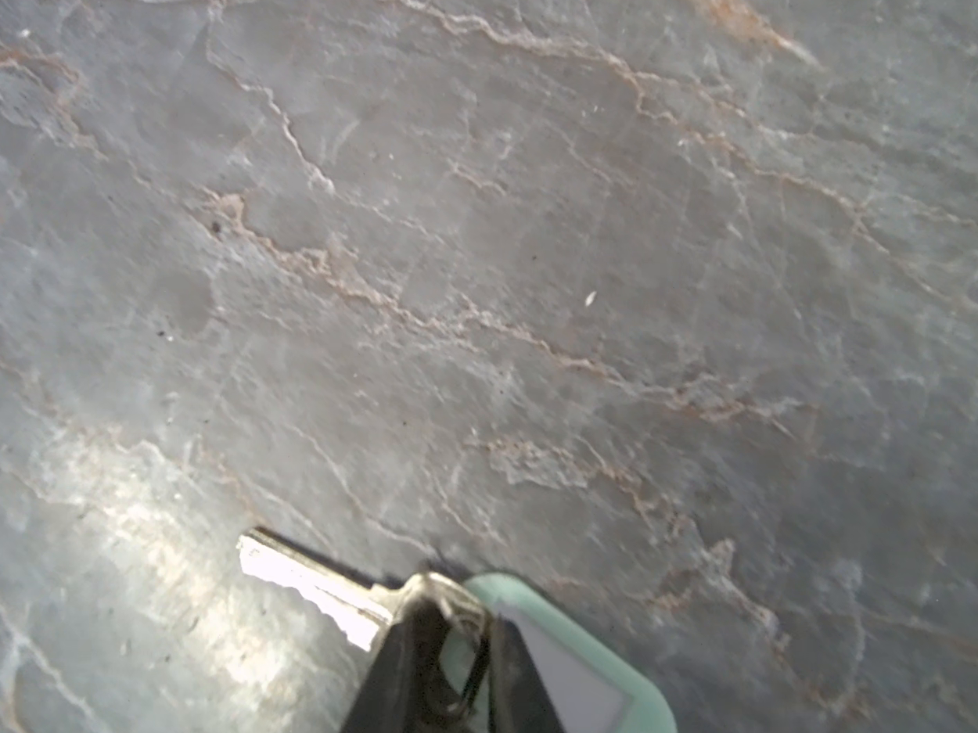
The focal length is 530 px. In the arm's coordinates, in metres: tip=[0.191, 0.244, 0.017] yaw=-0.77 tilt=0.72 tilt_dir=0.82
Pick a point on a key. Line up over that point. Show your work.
Key: at (309, 582)
Spot straight below the gripper: (443, 643)
Error right in the image: about -0.025 m
Error up in the image: about 0.010 m
Image right, in the arm's axes = (cos(yaw), sin(yaw)) = (cos(-0.77), sin(-0.77)) = (0.718, -0.696)
Image up, in the arm's axes = (-sin(yaw), cos(yaw)) = (0.696, 0.718)
Move = error right * image right + error up * image up = -0.025 * (0.718, -0.696) + 0.010 * (0.696, 0.718) = (-0.011, 0.025) m
New position = tip + move = (0.191, 0.244) + (-0.011, 0.025) = (0.180, 0.269) m
Distance to move = sqrt((-0.011)^2 + 0.025^2) = 0.027 m
Already lined up (within 0.02 m)? 0.027 >= 0.02, so no
